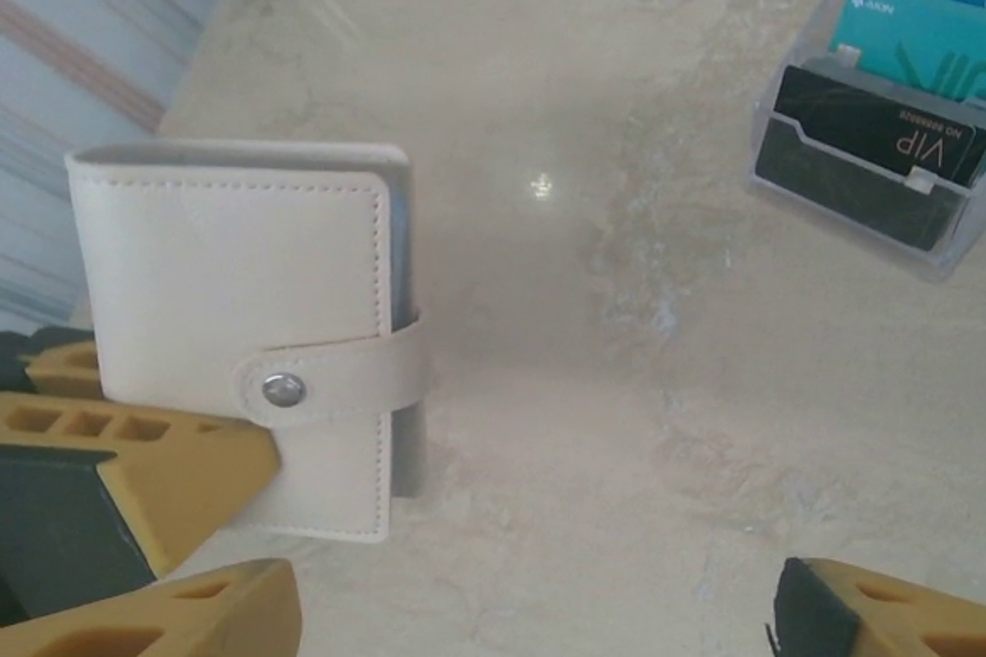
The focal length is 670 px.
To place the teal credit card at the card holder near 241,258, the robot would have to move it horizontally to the left in the image.
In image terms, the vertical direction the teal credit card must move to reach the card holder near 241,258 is down.
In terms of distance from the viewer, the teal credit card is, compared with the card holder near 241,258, farther.
